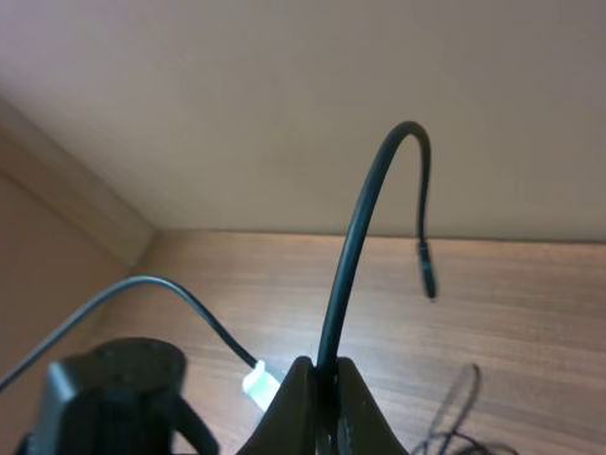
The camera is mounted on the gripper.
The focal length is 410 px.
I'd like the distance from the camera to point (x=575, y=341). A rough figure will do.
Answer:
Approximately 17 in.
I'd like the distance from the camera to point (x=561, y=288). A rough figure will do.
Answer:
Approximately 19 in.
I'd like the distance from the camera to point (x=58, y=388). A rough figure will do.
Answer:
Approximately 8 in.
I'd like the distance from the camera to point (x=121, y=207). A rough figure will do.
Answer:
Approximately 38 in.
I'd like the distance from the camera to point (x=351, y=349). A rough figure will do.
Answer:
Approximately 22 in.
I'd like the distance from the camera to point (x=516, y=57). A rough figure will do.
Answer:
Approximately 14 in.
